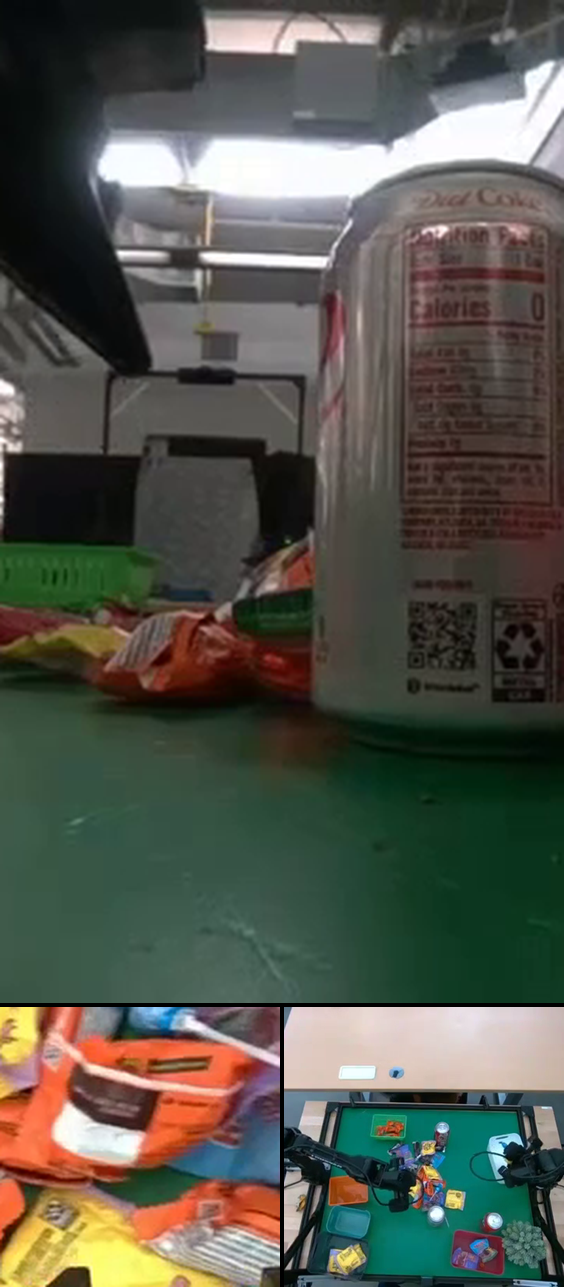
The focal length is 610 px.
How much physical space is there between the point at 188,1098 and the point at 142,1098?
1.5cm

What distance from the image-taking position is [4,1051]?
0.189 meters

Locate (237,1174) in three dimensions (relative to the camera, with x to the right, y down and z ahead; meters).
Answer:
(0.034, 0.010, 0.220)

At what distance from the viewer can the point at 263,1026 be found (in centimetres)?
21.3

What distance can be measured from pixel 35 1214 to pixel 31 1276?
2.2cm

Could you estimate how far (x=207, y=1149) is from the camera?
22.2 centimetres

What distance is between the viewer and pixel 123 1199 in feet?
0.734

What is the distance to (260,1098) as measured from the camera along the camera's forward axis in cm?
21.9

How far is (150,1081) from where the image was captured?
7.36 inches

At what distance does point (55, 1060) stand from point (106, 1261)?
0.068 metres

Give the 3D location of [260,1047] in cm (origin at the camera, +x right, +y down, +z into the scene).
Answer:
(3.9, -3.2, 20.9)

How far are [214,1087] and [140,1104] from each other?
2.7 centimetres

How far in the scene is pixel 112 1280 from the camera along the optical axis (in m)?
0.200

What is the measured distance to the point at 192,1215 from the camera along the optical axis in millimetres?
208

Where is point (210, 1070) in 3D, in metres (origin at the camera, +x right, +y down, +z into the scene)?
(0.023, -0.025, 0.204)

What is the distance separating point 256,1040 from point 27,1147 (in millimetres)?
85

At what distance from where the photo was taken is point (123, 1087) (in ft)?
0.607

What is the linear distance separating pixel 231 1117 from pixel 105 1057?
0.047 metres
